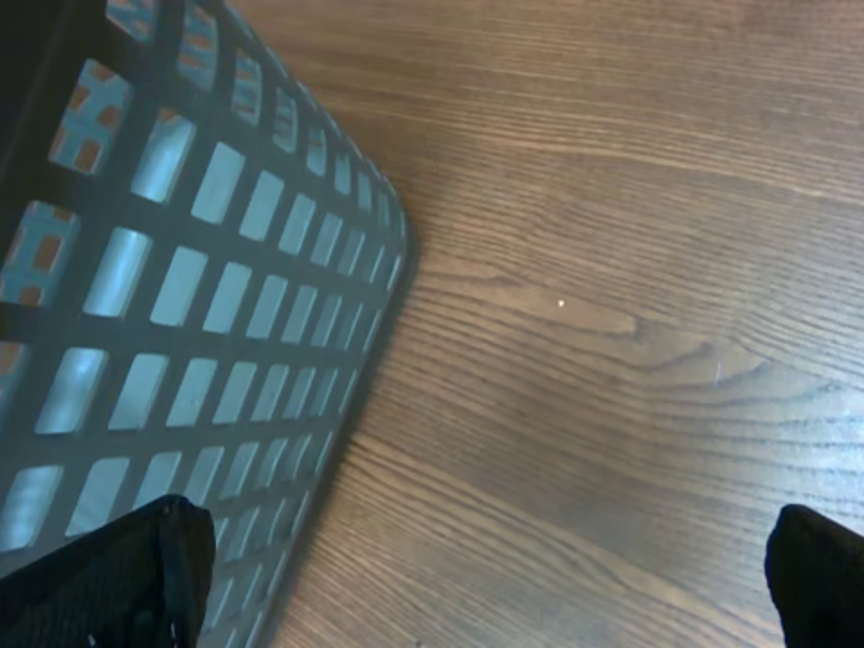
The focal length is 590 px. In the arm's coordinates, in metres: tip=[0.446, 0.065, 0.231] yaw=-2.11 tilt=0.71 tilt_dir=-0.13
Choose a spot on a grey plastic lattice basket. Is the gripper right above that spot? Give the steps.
Grey plastic lattice basket: pixel (164, 251)
Going straight down, the gripper lands at: (621, 463)
Gap right in the image ≈ -0.115 m
Gap up in the image ≈ 0.070 m
Image right, in the arm's axes = (cos(yaw), sin(yaw)) = (cos(-2.11), sin(-2.11)) = (-0.513, -0.858)
Image up, in the arm's axes = (-sin(yaw), cos(yaw)) = (0.858, -0.513)
Move = gap right · image right + gap up · image up = -0.115 · (-0.513, -0.858) + 0.070 · (0.858, -0.513) = (0.119, 0.063) m
Target = tip + move = (0.446, 0.065) + (0.119, 0.063) = (0.565, 0.128) m
Length of the move = √(0.119² + 0.063²) = 0.135 m
Lined up (within 0.02 m)? 0.135 ≥ 0.02, so no
